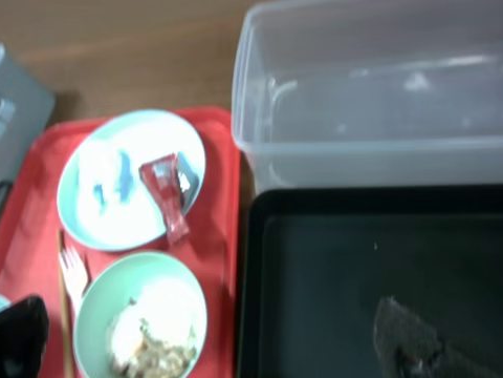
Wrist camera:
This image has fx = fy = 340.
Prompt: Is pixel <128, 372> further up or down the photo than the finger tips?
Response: In the photo, pixel <128, 372> appears further down.

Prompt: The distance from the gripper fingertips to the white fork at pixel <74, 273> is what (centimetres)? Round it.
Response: That's about 32 centimetres.

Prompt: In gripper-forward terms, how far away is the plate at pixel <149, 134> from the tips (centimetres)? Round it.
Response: Around 35 centimetres to go.

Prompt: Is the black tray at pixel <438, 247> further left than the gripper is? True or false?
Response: false

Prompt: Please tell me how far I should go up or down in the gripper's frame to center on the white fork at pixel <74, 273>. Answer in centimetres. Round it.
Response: Move the gripper 17 centimetres down.

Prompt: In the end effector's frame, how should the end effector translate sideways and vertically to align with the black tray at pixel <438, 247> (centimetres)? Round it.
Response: Move 20 centimetres right and 10 centimetres down.

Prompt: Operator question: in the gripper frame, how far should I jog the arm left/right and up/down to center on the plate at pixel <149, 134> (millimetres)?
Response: Shift 80 millimetres left and 47 millimetres down.

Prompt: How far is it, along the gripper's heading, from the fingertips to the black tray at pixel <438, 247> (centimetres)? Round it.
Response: Around 18 centimetres forward.

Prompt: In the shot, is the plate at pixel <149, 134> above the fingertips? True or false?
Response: True.

